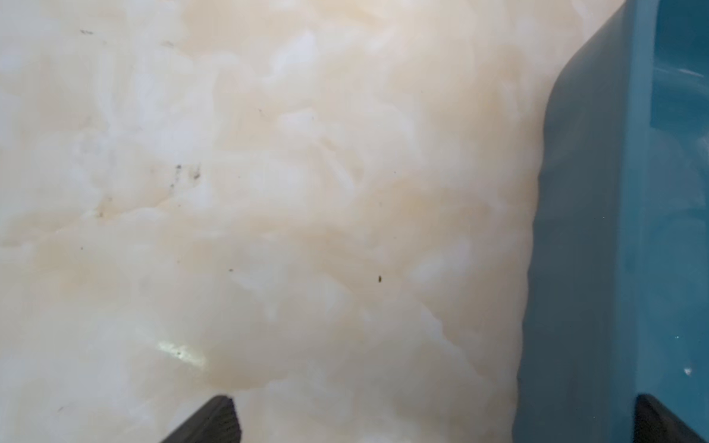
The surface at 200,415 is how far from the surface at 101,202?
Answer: 7 centimeters.
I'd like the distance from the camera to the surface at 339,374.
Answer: 13 centimeters.
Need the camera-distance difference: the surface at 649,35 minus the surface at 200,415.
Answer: -2 centimeters.
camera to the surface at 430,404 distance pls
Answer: 13 centimeters.
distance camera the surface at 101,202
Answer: 13 centimeters.
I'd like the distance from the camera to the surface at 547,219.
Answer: 12 centimeters.
